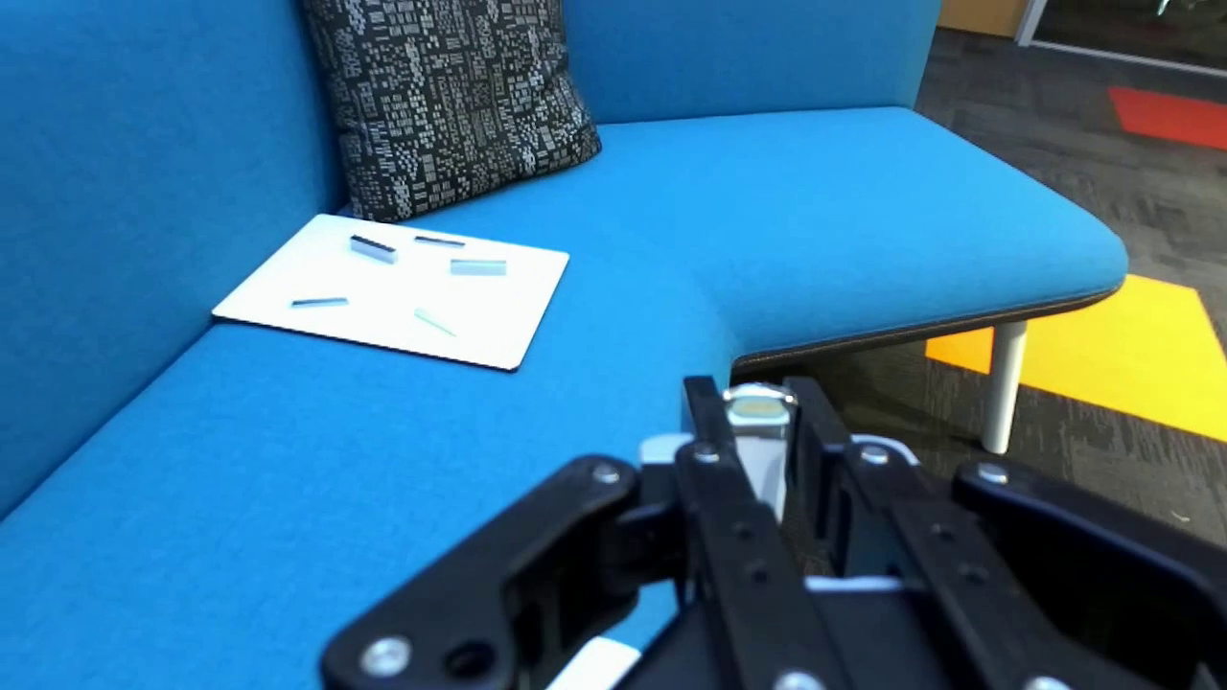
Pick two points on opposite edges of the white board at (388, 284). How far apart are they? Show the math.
True size ≈ 28.7 cm
Endpoints: (264, 262), (544, 312)
Apparent size = sqrt((544 - 264)^2 + (312 - 262)^2) = 284 px
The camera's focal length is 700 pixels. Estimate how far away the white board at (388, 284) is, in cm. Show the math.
Depth = focal length * true size / apparent size = 700 * 28.7 / 284 = 70.7 cm
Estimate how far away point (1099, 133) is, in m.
2.42
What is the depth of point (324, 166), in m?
0.78
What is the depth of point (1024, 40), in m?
3.29
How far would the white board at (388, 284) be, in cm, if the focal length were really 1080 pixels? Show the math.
Depth = focal length * true size / apparent size = 1080 * 28.7 / 284 = 109.1 cm
